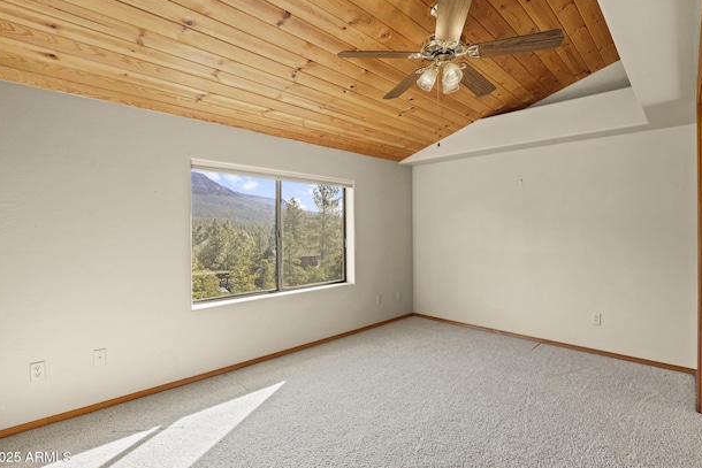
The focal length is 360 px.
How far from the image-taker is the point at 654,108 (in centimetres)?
278

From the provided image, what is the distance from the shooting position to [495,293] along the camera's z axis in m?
4.37

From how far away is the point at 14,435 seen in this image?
2283 mm

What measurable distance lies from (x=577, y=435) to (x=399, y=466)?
115 centimetres

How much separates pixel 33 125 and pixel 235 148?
1.39 meters

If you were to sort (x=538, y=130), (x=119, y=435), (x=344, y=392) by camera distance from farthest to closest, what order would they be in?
1. (x=538, y=130)
2. (x=344, y=392)
3. (x=119, y=435)

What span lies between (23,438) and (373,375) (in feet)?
7.80

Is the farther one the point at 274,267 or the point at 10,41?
the point at 274,267

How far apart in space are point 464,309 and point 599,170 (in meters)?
2.20

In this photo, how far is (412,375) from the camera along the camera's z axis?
3124 mm

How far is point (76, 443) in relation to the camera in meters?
2.20

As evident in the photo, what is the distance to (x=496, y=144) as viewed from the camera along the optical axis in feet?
13.1

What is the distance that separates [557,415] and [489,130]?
2.92 meters

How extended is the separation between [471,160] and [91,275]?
4101 mm

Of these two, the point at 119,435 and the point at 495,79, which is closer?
the point at 119,435

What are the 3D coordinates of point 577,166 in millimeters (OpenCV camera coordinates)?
(2380, -714, 3746)

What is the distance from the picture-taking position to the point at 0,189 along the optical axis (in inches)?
88.7

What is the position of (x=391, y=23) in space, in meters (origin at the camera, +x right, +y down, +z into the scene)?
(0.26, -1.36, 2.31)

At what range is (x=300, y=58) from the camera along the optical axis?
8.15 ft

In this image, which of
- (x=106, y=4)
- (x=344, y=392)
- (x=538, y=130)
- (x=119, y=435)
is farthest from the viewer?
(x=538, y=130)

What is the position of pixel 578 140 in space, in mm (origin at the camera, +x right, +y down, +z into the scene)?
(2366, -969, 3706)

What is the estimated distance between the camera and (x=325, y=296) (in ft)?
13.5

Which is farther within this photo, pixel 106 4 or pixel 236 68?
pixel 236 68
